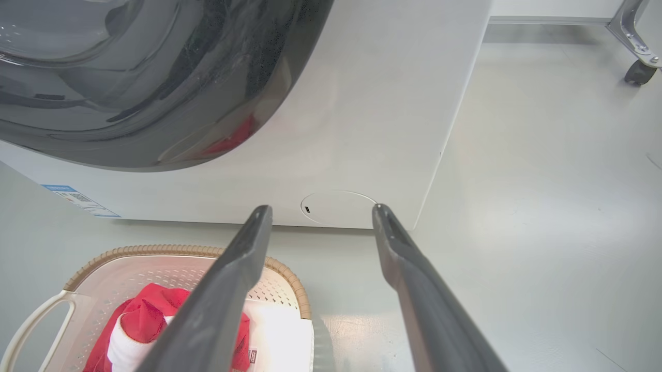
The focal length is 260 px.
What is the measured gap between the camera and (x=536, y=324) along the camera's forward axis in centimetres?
33.7

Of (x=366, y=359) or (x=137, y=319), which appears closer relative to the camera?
(x=137, y=319)

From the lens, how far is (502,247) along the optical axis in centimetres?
40.4

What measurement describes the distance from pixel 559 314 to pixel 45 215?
102.0 cm

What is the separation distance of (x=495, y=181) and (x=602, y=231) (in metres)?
0.179

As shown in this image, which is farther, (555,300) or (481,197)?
(481,197)

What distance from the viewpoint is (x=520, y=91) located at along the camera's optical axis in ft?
1.994

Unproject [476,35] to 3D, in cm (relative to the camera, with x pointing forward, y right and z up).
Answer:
(16.7, 9.8, 11.5)

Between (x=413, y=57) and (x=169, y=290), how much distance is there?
36.0cm

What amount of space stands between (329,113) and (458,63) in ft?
0.352

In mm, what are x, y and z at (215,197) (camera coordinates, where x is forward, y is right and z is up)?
(367, -167, 13)

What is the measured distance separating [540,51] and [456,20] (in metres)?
0.810

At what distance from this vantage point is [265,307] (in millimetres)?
370

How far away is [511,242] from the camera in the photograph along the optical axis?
0.406 meters

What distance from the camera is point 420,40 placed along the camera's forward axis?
17.3 cm

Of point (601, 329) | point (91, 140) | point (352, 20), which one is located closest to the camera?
point (352, 20)

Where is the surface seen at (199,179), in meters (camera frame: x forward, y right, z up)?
(0.331, -0.173, 0.035)

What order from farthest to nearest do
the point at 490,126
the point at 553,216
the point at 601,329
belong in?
the point at 490,126, the point at 553,216, the point at 601,329

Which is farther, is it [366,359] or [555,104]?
[555,104]

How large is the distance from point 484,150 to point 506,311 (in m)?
0.323

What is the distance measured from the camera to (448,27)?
0.540 ft

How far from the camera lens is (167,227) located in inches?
19.55

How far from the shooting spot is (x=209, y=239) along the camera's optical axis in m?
0.472
